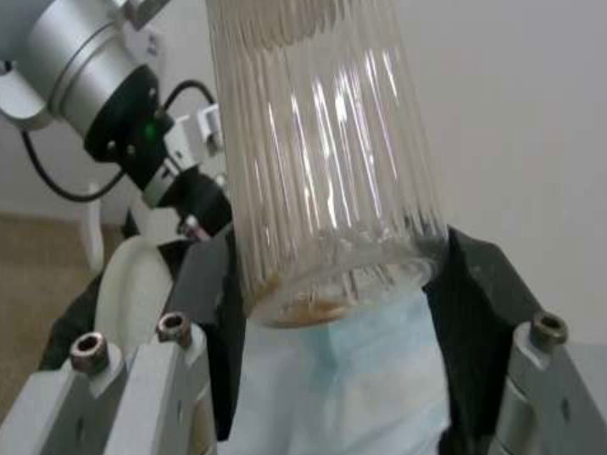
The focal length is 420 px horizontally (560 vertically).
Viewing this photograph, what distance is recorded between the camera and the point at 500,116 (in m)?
0.427

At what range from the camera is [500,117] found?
0.427 metres

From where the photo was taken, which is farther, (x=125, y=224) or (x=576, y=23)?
(x=125, y=224)

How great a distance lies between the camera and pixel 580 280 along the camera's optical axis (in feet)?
1.212

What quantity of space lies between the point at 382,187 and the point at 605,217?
0.356 metres

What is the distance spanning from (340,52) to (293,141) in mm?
20

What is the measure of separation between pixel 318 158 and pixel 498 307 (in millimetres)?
47

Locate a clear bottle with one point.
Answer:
(324, 151)

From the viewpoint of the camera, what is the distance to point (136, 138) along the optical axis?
0.296 meters

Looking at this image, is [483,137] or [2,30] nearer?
[2,30]

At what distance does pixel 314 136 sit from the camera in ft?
0.331

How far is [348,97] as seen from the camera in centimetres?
10.3

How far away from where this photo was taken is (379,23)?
0.350 feet

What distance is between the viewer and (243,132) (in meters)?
0.107

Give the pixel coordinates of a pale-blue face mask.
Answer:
(333,413)

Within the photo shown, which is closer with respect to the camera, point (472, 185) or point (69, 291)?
point (472, 185)

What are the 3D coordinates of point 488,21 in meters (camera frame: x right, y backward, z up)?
(0.194, -0.441, 0.162)

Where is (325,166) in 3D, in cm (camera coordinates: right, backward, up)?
(0.5, -9.9, 1.1)

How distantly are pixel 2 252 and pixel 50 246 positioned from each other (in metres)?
0.097
